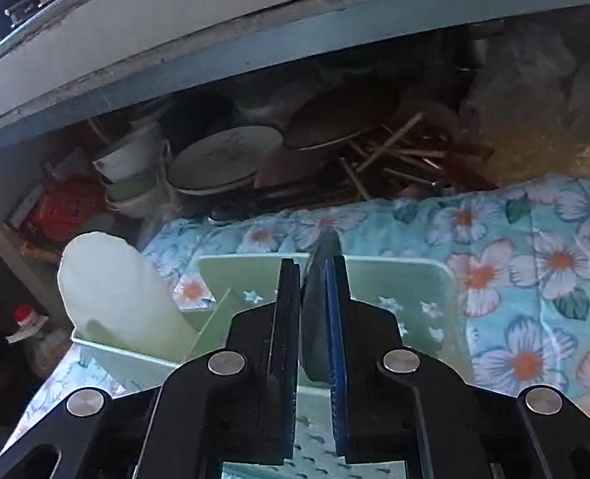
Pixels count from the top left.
Compute the depth of the point at (204, 463) in camera coordinates.
=> 6.1 centimetres
What's the distance to the point at (144, 37) from the camera position?
=> 27.9 centimetres
how far away is the point at (527, 437) from the camera in this shot
=> 6.1 centimetres
Check whether the distance from the camera to the point at (464, 268) exceeds 79 centimetres.
=> No
Pick the farther one: the point at (279, 410) or the point at (167, 125).
=> The point at (167, 125)
i need the depth for the point at (208, 126)
=> 92.9 centimetres
